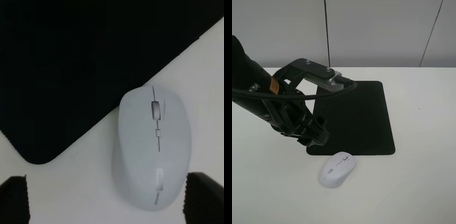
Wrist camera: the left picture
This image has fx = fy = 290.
Give me the depth of the mouse at pixel (152, 147). [m]
0.230 m
Compute the depth of the surface at (188, 216) in camera coordinates. [m]
0.121 m
the depth at the surface at (140, 115)? [m]
0.238 m
Could you estimate how far the surface at (206, 130) is from the camera? [m]
0.274 m
How far away does the surface at (17, 108) sit from the point where this was shot? [m]
0.238 m
Guess how far the surface at (97, 210) is from the lens. [m]
0.252 m
